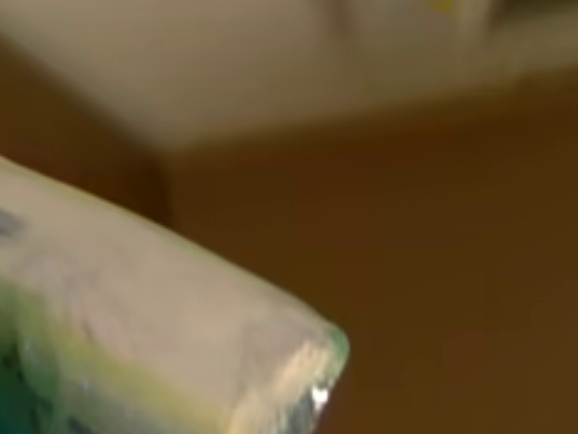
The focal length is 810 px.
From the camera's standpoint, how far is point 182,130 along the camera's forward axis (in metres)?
0.49

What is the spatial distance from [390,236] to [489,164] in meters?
0.07

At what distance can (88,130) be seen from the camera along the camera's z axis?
43.7cm

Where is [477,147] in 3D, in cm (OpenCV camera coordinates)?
(10.9, -4.0, 52.0)

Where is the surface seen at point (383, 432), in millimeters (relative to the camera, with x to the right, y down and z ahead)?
(56, 131, 498)

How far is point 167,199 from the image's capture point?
543mm

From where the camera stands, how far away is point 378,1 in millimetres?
366

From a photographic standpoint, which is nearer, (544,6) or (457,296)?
(544,6)

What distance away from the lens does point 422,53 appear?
1.404ft

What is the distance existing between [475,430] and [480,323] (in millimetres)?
63

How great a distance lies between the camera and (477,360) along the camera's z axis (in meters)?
0.50

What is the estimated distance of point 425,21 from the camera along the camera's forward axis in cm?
39.3

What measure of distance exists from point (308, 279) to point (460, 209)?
0.323 ft

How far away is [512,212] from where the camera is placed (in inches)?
20.19

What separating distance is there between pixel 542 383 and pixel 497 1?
225 mm

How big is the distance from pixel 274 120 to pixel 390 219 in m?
0.10

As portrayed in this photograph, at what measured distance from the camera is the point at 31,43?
350 mm

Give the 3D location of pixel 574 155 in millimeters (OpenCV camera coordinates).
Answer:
(161, -34, 513)

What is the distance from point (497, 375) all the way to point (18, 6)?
0.34 m
